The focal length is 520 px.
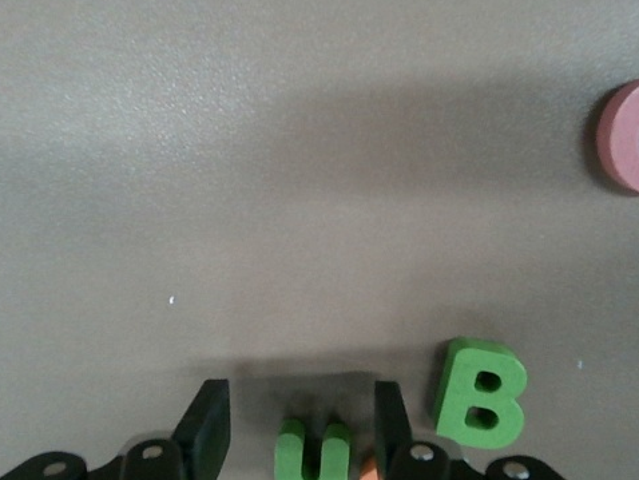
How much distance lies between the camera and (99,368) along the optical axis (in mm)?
170

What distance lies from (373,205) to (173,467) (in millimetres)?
85

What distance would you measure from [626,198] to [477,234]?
42 millimetres

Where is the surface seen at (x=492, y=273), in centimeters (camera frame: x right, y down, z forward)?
(5.1, 1.0, 15.1)

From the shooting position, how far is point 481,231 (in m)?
0.15

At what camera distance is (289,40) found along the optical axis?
142mm

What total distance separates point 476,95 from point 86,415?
0.16m

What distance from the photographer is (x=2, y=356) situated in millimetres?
173

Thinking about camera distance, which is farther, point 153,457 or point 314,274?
point 314,274

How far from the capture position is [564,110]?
140mm

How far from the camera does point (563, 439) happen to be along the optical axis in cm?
16.1

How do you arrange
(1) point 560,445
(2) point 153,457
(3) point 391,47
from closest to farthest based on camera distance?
(2) point 153,457, (3) point 391,47, (1) point 560,445

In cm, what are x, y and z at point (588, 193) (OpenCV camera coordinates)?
(7.6, -1.3, 14.4)

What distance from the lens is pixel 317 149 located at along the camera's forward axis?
0.486 feet

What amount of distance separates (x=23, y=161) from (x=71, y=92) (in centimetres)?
2.6

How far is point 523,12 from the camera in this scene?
0.14 metres

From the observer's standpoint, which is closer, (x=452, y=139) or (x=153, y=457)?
(x=153, y=457)

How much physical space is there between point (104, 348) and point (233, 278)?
50 millimetres

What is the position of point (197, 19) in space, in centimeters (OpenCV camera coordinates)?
(-3.4, -6.1, 14.4)

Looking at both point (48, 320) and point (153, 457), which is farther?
point (48, 320)

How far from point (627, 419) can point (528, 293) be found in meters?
0.05

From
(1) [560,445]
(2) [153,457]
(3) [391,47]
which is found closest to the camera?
(2) [153,457]

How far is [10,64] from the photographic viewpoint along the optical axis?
0.15m
